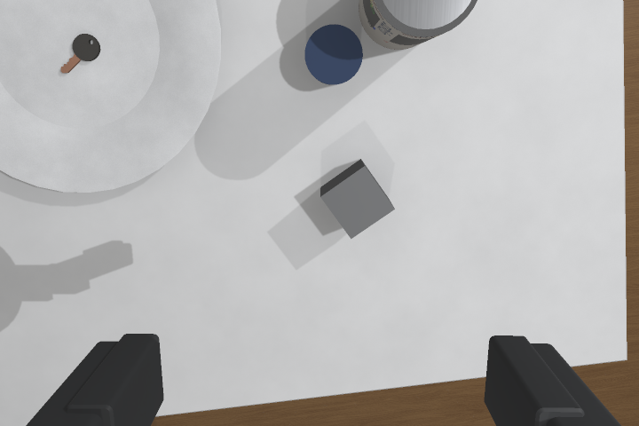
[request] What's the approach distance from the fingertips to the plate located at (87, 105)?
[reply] 338 millimetres
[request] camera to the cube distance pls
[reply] 422 millimetres
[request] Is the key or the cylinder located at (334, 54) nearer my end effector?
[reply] The cylinder
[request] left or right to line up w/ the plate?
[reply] Left
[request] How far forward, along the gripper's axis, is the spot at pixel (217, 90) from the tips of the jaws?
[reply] 342 millimetres
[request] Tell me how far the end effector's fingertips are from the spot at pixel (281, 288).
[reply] 362 millimetres
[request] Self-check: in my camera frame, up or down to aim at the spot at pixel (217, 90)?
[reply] Up
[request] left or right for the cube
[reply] Right
